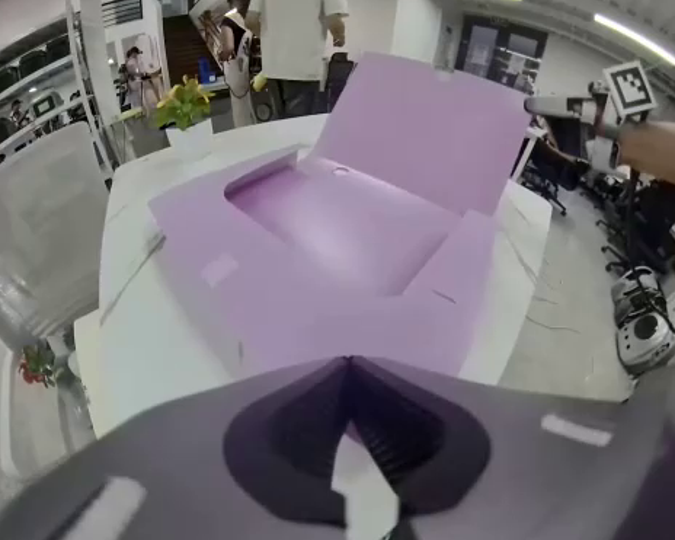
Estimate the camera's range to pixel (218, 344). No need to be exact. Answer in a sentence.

In this image, the depth of pixel (218, 344) is roughly 15 centimetres.

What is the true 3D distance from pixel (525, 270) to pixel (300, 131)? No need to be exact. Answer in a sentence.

Measured point to point, pixel (525, 270) and pixel (300, 131) are 54 centimetres apart.

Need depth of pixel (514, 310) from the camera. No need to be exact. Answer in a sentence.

The camera is separated from pixel (514, 310) by 18 centimetres.

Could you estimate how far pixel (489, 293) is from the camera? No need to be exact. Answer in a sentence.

Relative to the camera, pixel (489, 293) sits at a depth of 20 centimetres.

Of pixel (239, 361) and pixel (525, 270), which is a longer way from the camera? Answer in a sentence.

Depth comparison of pixel (239, 361) and pixel (525, 270): the farther is pixel (525, 270).

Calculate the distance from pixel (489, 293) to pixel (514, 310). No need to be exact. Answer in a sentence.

Pixel (489, 293) and pixel (514, 310) sit about 3 centimetres from each other.

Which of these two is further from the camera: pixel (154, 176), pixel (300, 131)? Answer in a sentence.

Between pixel (154, 176) and pixel (300, 131), the greater distance from the camera belongs to pixel (300, 131).

